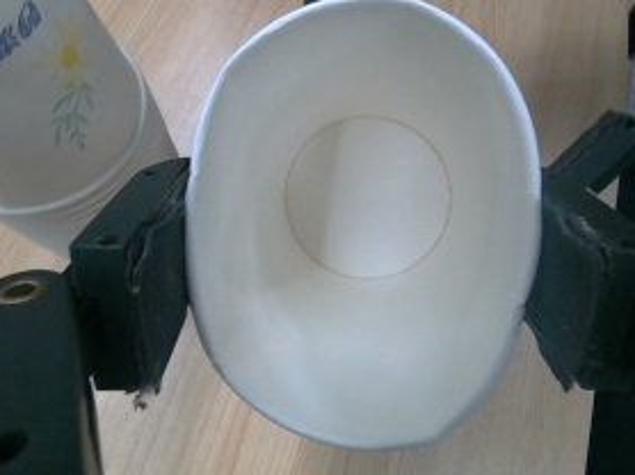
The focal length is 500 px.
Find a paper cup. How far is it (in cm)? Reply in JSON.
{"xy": [364, 192], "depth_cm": 13.0}
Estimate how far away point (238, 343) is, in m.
0.093
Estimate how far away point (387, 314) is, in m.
0.113
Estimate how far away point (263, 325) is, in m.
0.100
